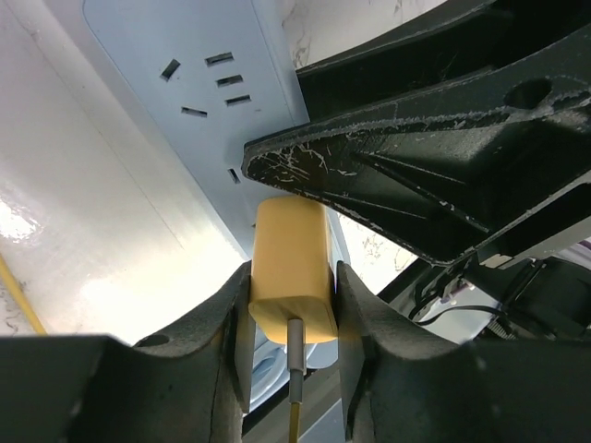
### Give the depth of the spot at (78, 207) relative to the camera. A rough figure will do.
5 inches

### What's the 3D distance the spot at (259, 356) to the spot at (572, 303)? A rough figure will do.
12 inches

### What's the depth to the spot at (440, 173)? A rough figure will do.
4 inches

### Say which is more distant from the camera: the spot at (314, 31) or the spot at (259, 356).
The spot at (259, 356)

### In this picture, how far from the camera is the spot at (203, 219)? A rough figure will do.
7 inches

